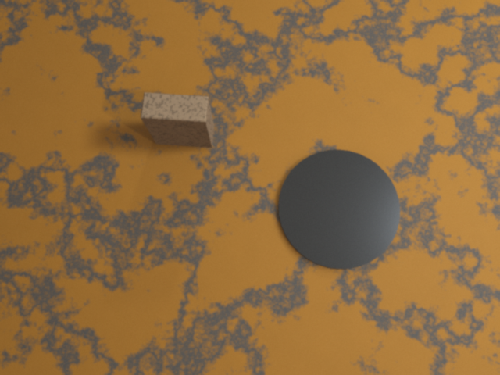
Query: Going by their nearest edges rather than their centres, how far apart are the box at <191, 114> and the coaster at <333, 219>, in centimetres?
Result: 7
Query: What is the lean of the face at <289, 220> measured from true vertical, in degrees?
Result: 90
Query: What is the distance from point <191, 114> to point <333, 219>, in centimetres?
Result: 15
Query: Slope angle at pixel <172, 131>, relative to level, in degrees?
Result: 90
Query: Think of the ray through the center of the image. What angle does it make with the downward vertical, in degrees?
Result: 14
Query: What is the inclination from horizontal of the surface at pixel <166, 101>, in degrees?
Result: 0
